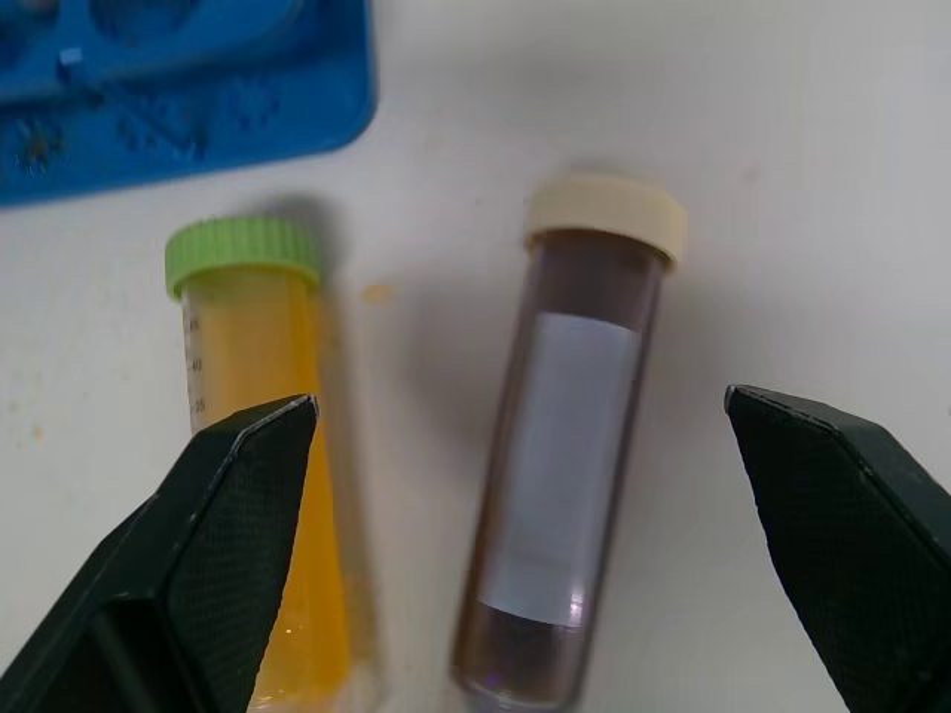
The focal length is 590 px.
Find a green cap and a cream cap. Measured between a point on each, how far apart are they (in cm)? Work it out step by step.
Green cap: pixel (219, 244), depth ≈ 13.3 cm
Cream cap: pixel (615, 204), depth ≈ 13.2 cm
Offset across the image ≈ 9.0 cm
Depth offset = 13.3 − 13.2 = 0.1 cm
Distance = √(offset across the image² + depth offset²) = √(9.0² + 0.1²) = 9.0 cm
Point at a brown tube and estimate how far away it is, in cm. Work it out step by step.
Location: (569, 400)
Edge pixels: (497, 434), (624, 457)
Size in pixels = √((624 − 497)² + (457 − 434)²) = 129 px
Actual size ≈ 2.7 cm
Distance = focal length × actual size / size in pixels = 590 × 2.7 / 129 = 12.3 cm
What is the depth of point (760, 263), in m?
0.14
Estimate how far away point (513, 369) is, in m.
0.13
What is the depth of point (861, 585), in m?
0.07
